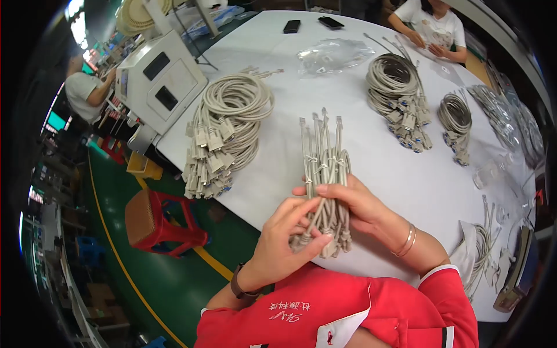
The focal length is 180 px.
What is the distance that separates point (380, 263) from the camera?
12.83 inches

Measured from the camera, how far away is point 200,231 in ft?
3.48

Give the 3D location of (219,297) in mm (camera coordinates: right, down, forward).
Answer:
(-120, 229, 253)

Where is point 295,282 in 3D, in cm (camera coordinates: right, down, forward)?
(1.6, 17.0, 23.8)

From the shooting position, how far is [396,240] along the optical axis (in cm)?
23.3

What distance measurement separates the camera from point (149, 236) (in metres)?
0.72

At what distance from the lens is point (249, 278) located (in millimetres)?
216

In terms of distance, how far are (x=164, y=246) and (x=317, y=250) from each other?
125.9cm

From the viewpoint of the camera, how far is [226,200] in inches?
17.53

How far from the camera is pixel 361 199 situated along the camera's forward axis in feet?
0.75

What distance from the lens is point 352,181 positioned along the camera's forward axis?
0.26 meters

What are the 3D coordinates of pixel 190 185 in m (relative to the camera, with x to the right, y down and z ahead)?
(-0.240, 0.032, 0.406)

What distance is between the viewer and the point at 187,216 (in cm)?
101.3
